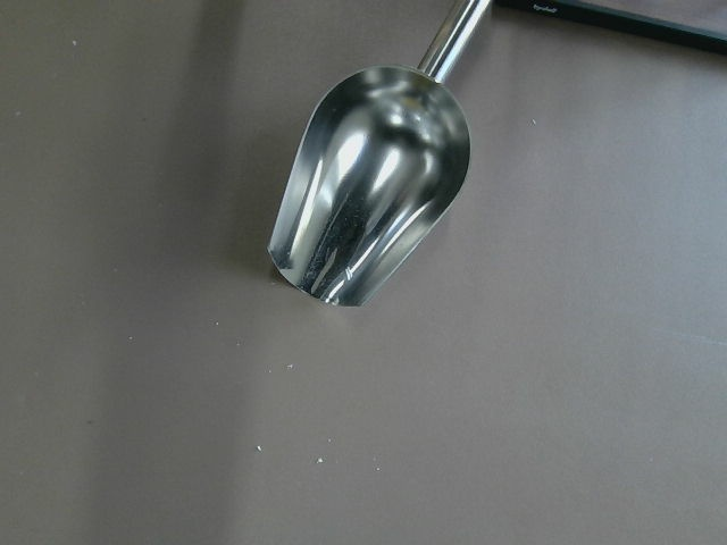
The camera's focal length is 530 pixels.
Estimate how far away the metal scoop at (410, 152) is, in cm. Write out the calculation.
True span ≈ 9.6 cm
Opposite edges: (309, 118), (466, 171)
Apparent span = √((466 − 309)² + (171 − 118)²) = 166 px
Distance = focal length × true span ÷ apparent span = 530 × 9.6 ÷ 166 = 30.7 cm
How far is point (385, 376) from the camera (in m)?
0.342
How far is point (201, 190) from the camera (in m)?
0.336
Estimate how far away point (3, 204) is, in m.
0.327
